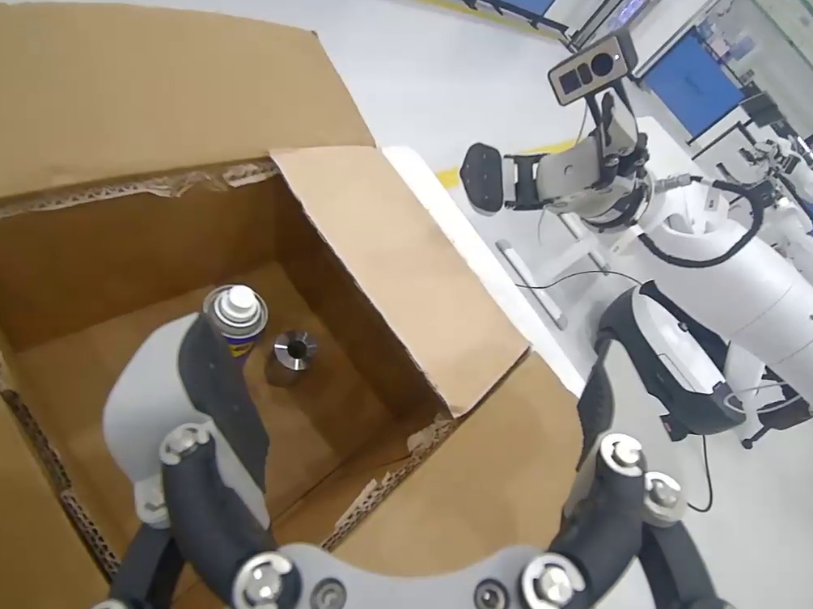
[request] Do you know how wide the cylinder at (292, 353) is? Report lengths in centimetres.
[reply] 3.5 centimetres.
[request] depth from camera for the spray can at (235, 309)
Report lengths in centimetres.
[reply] 26.2 centimetres.
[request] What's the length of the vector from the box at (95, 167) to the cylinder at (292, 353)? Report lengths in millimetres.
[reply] 193 millimetres.
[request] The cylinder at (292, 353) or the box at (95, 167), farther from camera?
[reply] The cylinder.
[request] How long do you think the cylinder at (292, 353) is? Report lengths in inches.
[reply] 2.1 inches.
